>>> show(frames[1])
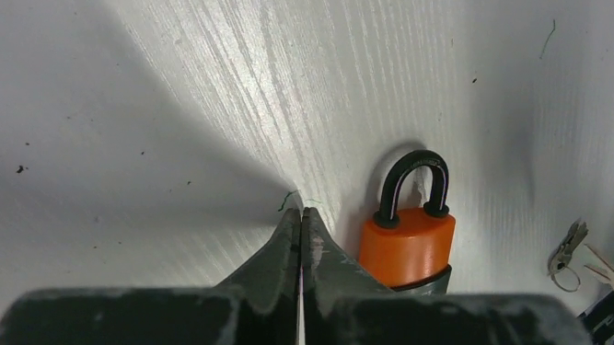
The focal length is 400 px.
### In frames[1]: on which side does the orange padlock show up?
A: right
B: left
A: right

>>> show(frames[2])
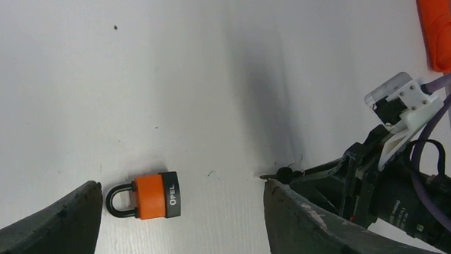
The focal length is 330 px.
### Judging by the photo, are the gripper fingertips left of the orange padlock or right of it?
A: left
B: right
B: right

